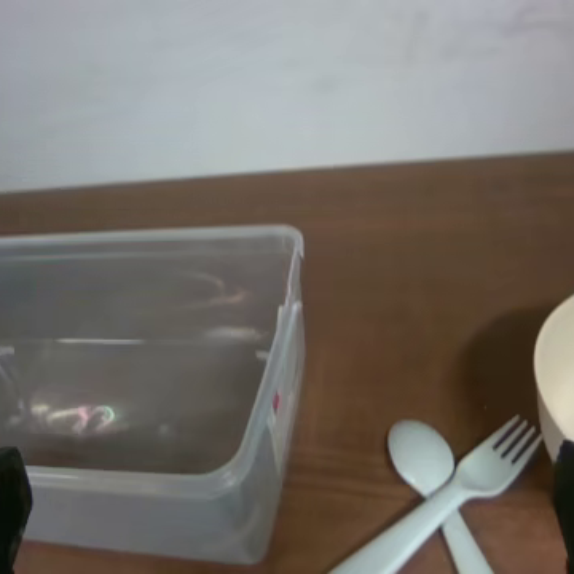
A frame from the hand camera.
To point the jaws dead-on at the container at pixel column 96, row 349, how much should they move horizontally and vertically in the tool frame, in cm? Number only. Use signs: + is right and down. [-15, 15]
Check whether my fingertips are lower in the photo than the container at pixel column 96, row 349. yes
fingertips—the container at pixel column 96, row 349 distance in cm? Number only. 36
